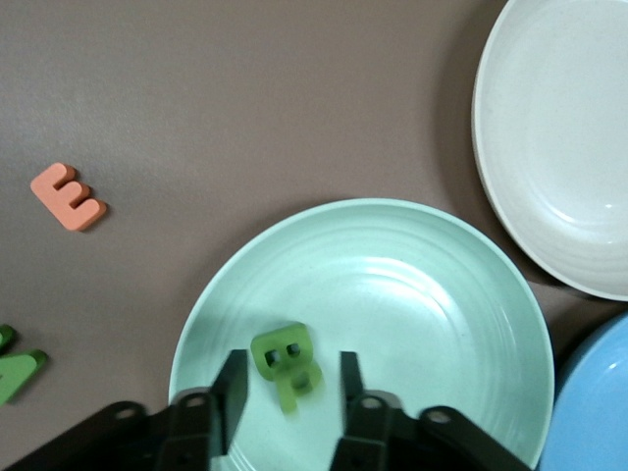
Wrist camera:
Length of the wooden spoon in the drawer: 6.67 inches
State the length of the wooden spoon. The wooden spoon is 6.67 inches long.
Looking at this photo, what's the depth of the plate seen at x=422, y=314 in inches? 8
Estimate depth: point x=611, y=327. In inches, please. 8
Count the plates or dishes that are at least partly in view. There are three plates or dishes at least partly in view.
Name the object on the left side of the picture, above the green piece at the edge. It is an orange letter E.
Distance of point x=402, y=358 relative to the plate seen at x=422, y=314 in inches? 1
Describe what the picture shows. A black gripper reaches over a mint-green plate with a green letter-like piece above it, while white and blue dishes sit to the right and an orange letter E and another green piece lie on the brownish-grey surface to the left.
